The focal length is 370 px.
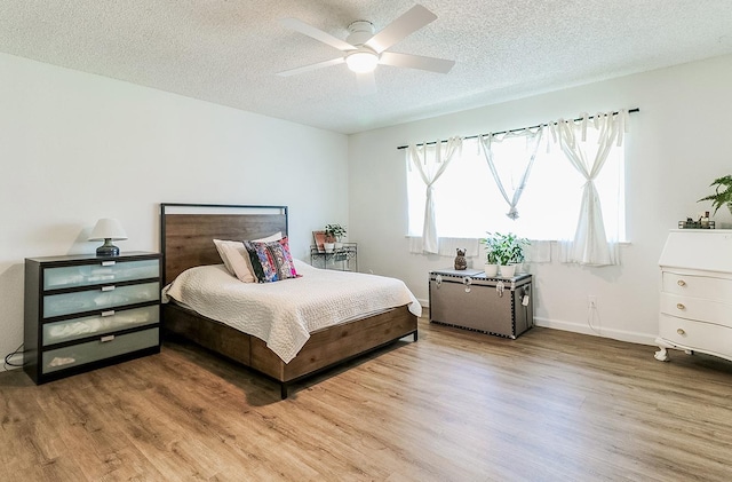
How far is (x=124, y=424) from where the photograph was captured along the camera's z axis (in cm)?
217

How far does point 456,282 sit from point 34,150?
4.04 m

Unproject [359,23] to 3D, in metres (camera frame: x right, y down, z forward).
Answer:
(-0.04, -1.42, 2.42)

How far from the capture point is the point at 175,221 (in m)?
3.84

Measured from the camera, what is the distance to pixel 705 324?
8.98ft

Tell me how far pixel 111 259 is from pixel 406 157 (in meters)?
3.57

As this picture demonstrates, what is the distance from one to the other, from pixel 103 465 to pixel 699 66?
505 cm

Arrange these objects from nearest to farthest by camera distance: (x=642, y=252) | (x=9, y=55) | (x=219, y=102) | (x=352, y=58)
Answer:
(x=352, y=58), (x=9, y=55), (x=642, y=252), (x=219, y=102)

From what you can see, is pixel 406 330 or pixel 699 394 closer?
pixel 699 394

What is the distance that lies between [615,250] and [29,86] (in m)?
5.34

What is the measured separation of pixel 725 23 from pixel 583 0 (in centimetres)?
120

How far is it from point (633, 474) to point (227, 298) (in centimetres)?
274

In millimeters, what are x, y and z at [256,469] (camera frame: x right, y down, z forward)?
(-523, 1095, 1771)

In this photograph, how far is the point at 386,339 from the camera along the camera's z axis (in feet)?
10.9

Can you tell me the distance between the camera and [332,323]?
9.24 feet

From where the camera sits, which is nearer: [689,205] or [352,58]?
[352,58]

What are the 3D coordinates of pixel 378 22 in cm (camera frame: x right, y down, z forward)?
(8, -145, 246)

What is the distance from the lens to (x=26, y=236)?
300 centimetres

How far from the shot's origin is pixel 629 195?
11.5ft

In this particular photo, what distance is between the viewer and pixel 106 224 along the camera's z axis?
3109 mm

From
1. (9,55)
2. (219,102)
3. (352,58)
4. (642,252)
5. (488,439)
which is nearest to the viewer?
(488,439)

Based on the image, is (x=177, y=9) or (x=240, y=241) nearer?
(x=177, y=9)

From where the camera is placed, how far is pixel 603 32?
8.65 ft
